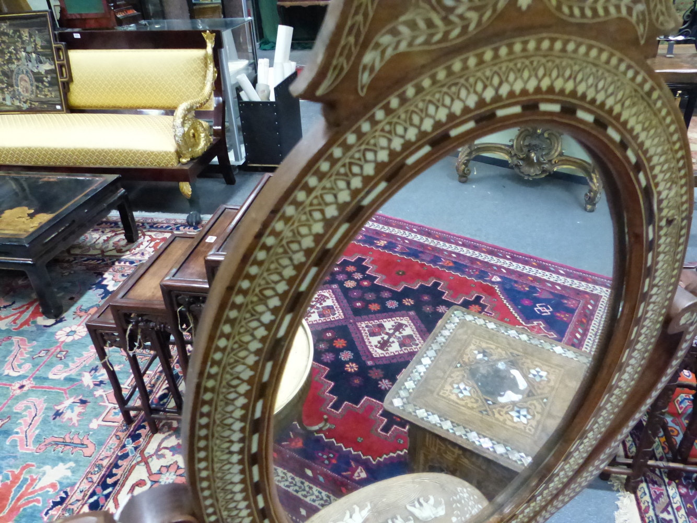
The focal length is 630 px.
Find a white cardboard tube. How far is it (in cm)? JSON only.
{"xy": [283, 45], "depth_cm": 343.9}
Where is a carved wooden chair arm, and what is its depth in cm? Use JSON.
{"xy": [187, 118], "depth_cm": 308.3}
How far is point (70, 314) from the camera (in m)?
2.567
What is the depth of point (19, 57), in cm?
351.0
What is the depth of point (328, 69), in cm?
77.0
